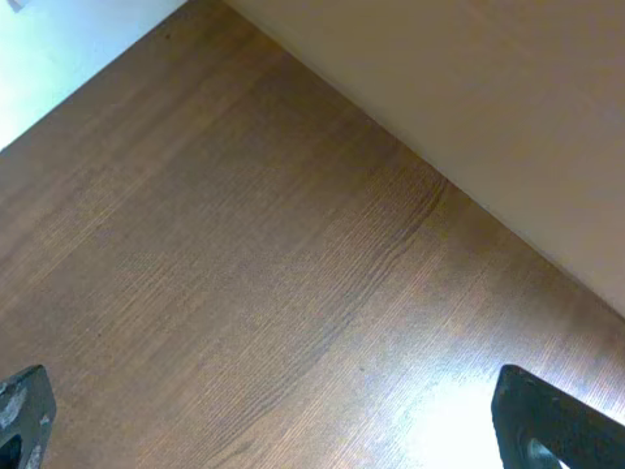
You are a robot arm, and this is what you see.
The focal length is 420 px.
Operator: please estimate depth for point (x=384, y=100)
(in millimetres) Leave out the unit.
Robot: 498
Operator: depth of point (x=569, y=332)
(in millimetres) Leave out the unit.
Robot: 495
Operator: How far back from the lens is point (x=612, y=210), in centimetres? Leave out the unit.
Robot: 40.3
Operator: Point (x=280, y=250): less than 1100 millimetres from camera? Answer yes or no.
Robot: Yes
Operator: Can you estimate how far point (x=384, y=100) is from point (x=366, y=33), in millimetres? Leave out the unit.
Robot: 83
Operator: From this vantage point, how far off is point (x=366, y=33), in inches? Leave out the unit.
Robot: 17.3
